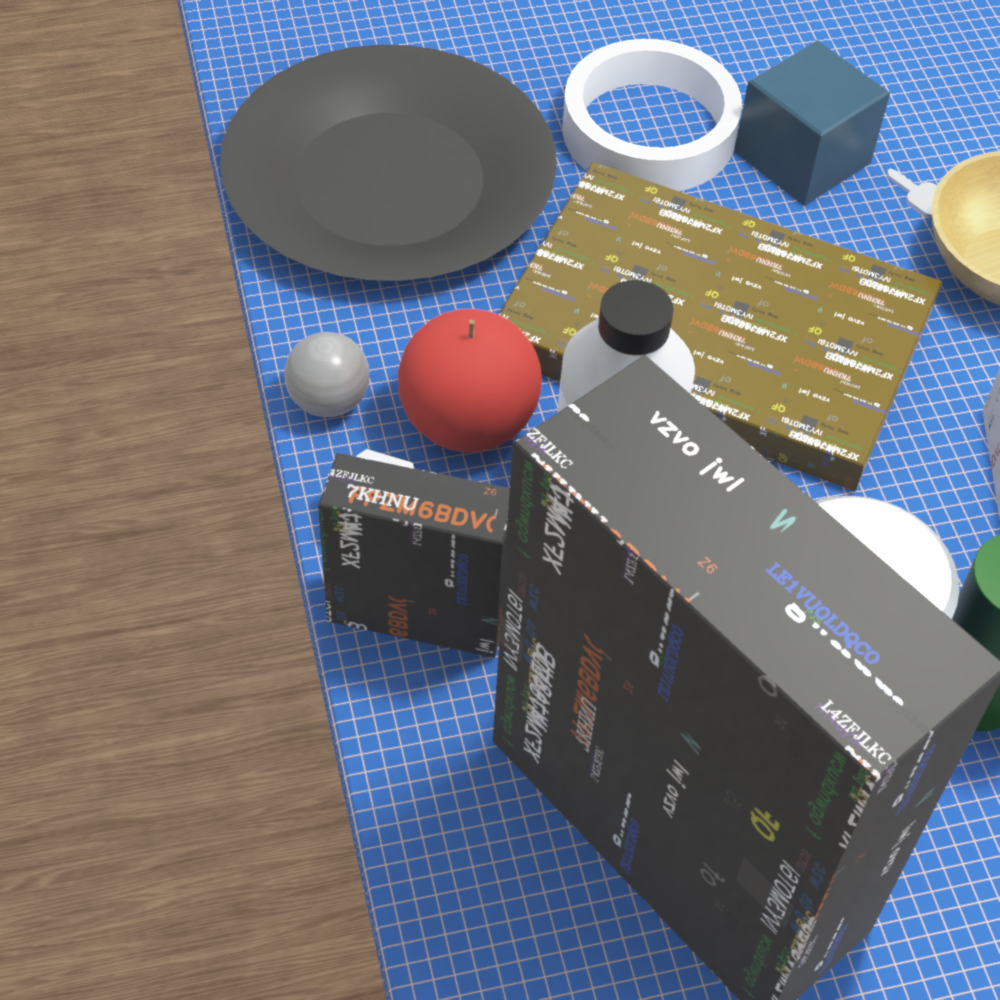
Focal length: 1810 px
Input: So how far away from us is the key @ <915, 193> in this picture?
Output: ~95.7 centimeters
Input: Say the depth of the surface at <843, 665>.
Output: ~54.7 centimeters
Input: Is the surface at <610, 356> in front of the box @ <722, 682>, as seen from the camera?
Output: No
Input: Depth estimate for the surface at <818, 154>, please.
Output: ~92.2 centimeters
Input: Tell me the distance from the viewpoint to the surface at <353, 495>.
Output: ~72.4 centimeters
Input: What depth does the camera see the surface at <863, 845> at?
Output: ~58.0 centimeters
Input: How far off is the surface at <763, 882> from whoever took this picture?
Output: ~62.4 centimeters
Input: Tell me how far into the scene the surface at <879, 919> sits, measured from the camera.
Output: ~72.1 centimeters
